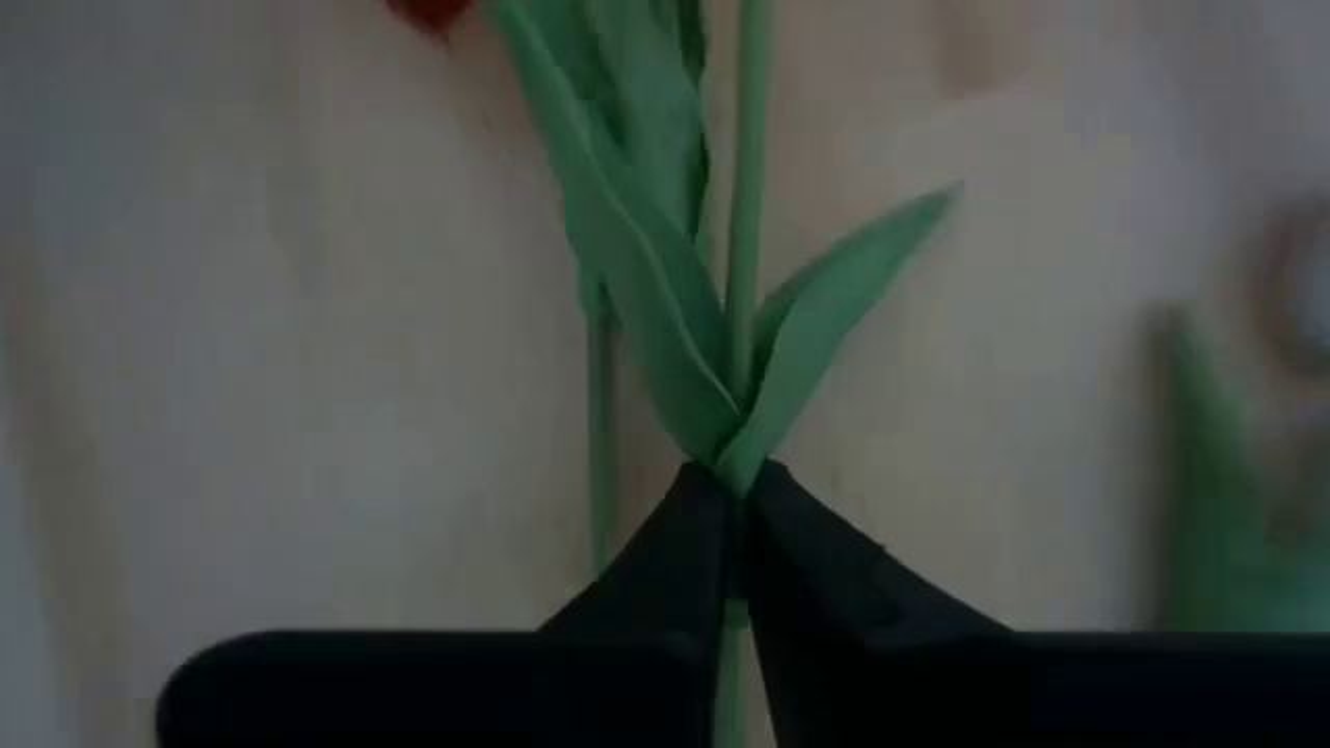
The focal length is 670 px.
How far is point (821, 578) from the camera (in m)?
0.068
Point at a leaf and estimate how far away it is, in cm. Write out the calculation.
Position in the image: (823, 300)
Edges: (778, 291), (842, 337)
Apparent size = √((842 − 778)² + (337 − 291)²) = 79 px
Physical size ≈ 1.7 cm
Distance from the camera = focal length × physical size / apparent size = 670 × 1.7 / 79 = 14.4 cm
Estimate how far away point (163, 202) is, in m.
0.146
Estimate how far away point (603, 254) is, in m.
0.133
